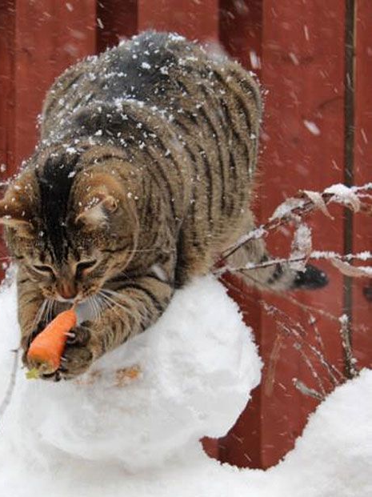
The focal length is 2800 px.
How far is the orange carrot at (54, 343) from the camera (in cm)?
342.4
